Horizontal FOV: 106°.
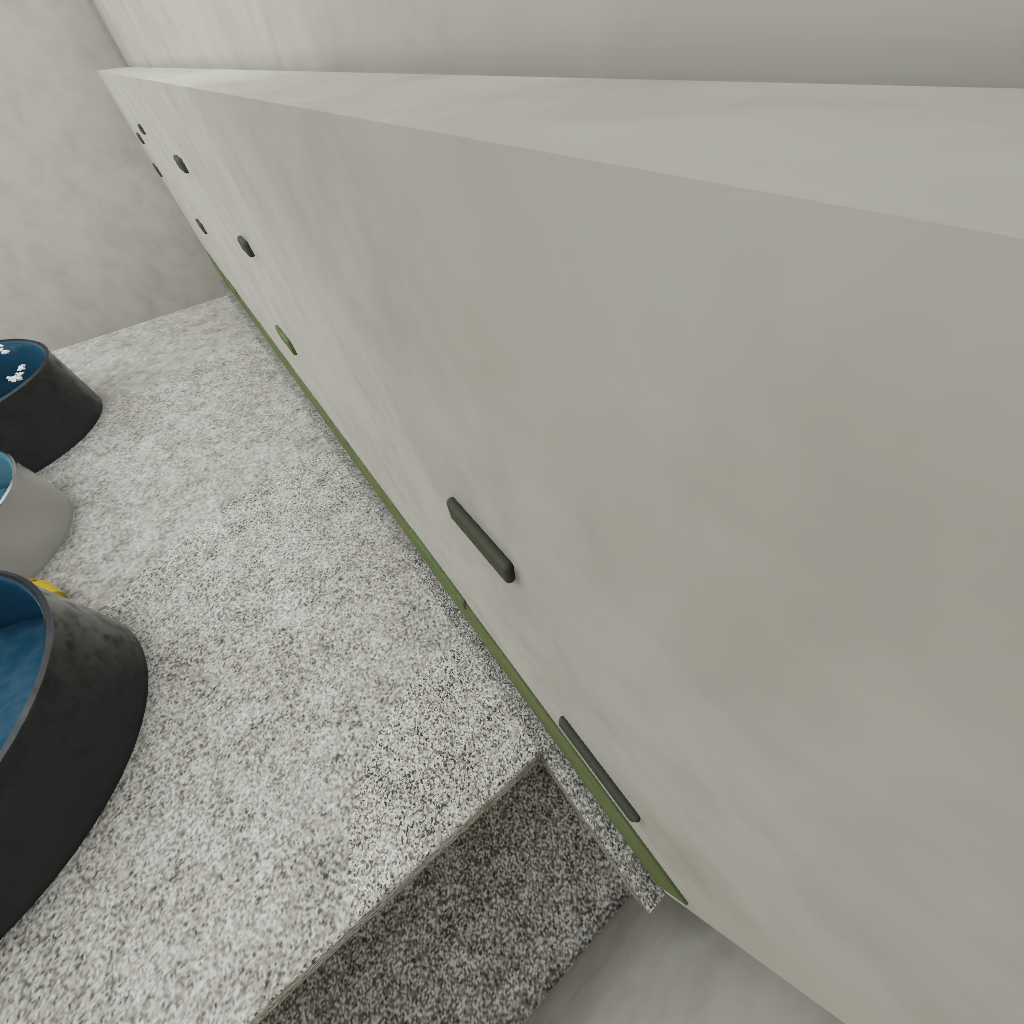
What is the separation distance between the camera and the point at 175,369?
7.441ft

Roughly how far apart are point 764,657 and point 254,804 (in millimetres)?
1262

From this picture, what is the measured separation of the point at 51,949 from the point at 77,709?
1.544 feet

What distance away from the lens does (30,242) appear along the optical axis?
2.49 meters

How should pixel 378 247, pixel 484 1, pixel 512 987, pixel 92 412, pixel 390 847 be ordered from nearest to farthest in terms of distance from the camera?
pixel 378 247 < pixel 484 1 < pixel 390 847 < pixel 512 987 < pixel 92 412

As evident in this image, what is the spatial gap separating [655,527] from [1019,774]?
0.12 m

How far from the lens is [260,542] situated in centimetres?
143.6

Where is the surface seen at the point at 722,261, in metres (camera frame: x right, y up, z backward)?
(0.052, 0.062, -0.096)

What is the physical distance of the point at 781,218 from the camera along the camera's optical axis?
8.2 centimetres

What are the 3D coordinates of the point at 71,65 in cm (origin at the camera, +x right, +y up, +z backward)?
(-254.2, 257.6, -221.3)

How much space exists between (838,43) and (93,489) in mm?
2495

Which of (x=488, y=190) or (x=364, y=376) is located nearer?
(x=488, y=190)

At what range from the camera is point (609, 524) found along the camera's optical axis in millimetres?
206

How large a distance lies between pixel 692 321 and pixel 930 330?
1.99 inches

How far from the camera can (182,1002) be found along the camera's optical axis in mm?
755

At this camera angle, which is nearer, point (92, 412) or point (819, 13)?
point (819, 13)

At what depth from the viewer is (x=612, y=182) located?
108mm

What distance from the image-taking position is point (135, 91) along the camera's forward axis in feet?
3.36

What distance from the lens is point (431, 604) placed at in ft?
4.05

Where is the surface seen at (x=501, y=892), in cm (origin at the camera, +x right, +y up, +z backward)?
(-3.7, -133.8, -134.9)

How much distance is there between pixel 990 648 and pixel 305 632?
1395 millimetres

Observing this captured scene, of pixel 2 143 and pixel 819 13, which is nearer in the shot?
pixel 819 13

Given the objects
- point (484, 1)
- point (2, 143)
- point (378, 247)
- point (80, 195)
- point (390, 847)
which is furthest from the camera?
point (80, 195)
